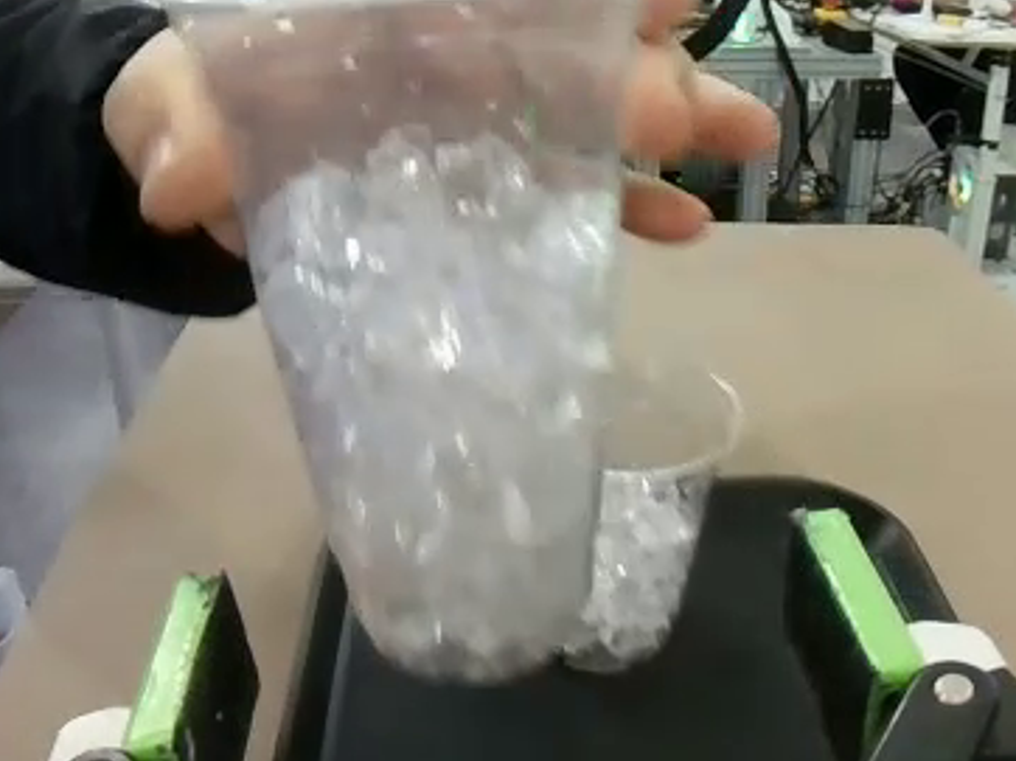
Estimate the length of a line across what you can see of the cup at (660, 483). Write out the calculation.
Real size ≈ 11.8 cm
Edges: (635, 663), (678, 365)
Size in pixels = √((678 − 635)² + (663 − 365)²) = 301 px
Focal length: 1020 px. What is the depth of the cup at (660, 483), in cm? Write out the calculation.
Depth = focal length × real size / size in pixels = 1020 × 11.8 / 301 = 40.0 cm
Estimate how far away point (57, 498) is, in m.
1.925
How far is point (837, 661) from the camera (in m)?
0.111
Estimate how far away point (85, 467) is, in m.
2.024
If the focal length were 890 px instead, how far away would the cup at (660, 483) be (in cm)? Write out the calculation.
Depth = focal length × real size / size in pixels = 890 × 11.8 / 301 = 34.9 cm
